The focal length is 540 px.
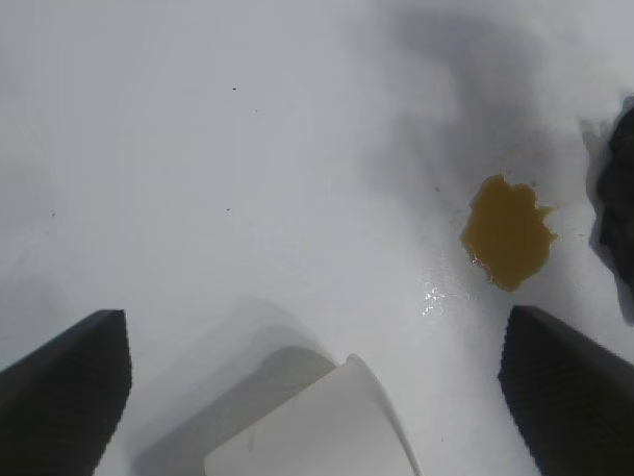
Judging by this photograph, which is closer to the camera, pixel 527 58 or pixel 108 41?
pixel 108 41

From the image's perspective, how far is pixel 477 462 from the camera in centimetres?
29.5

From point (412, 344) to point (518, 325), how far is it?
6.92 inches

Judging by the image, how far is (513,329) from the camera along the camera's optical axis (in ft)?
0.39

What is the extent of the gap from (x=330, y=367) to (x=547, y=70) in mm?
224

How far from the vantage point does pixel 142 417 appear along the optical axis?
0.24 m

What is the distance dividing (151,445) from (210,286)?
0.07 metres

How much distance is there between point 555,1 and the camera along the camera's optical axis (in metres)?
0.34

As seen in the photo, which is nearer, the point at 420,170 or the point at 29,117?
the point at 29,117

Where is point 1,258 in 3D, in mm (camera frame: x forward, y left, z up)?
(227, 131, -9)

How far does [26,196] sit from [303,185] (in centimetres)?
12.5

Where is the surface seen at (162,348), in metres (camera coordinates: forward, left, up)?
(0.245, 0.069, -0.050)

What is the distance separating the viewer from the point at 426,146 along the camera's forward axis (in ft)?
0.98

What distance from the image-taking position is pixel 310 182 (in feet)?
0.90

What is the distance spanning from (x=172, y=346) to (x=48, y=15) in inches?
6.24

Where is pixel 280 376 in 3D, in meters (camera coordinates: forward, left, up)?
(0.262, 0.018, -0.067)

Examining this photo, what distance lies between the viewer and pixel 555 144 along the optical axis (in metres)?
0.33

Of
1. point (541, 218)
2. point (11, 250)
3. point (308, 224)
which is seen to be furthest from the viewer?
point (541, 218)

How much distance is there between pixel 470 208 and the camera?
0.31m

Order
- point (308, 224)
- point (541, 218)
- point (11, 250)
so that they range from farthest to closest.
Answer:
point (541, 218) > point (308, 224) > point (11, 250)

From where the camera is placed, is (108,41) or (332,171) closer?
(108,41)

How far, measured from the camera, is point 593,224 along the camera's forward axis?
33.1 cm

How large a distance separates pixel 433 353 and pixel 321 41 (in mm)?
178
